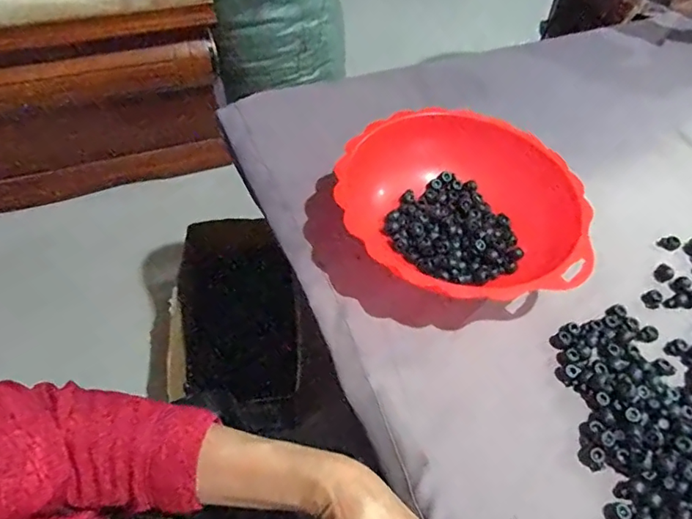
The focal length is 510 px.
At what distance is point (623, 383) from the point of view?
45.0cm

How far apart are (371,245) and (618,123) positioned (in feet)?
1.635

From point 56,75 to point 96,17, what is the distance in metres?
0.171

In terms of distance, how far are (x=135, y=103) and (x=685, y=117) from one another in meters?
1.081

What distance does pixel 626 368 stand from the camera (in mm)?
461

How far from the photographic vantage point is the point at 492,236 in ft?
1.749

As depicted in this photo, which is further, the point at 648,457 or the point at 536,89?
the point at 536,89

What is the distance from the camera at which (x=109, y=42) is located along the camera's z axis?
1.026 m

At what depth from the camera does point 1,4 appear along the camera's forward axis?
3.003 ft

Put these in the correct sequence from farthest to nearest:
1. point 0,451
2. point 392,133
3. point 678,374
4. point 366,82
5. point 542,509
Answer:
point 366,82
point 392,133
point 678,374
point 542,509
point 0,451

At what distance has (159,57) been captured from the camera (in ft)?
3.586

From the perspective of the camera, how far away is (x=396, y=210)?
55.8cm

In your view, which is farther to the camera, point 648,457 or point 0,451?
point 648,457

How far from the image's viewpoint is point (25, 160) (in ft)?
3.947

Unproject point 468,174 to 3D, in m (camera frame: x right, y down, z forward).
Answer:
(0.141, -0.097, 0.584)

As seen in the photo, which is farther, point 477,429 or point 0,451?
point 477,429

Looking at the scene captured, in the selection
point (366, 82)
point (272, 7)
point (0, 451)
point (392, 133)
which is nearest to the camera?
point (0, 451)

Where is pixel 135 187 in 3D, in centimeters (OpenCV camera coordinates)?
(-52.8, -18.2, 130.6)

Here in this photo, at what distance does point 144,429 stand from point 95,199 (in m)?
1.127

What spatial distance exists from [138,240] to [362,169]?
2.894 feet

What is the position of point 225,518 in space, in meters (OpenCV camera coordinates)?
(-0.105, 0.227, 0.453)

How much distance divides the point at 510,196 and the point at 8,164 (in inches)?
45.45

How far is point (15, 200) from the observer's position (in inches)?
50.24
